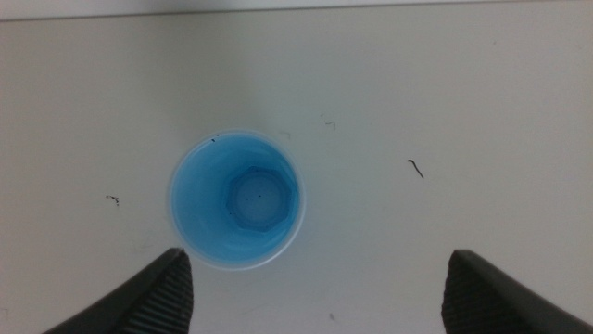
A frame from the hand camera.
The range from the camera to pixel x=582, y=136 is 28.4 cm.
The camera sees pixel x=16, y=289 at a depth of 29.8 cm.
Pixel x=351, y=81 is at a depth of 30.0 cm.
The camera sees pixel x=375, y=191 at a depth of 28.9 cm.
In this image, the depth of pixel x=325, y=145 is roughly 29.6 cm.
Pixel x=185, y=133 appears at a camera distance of 30.4 cm.
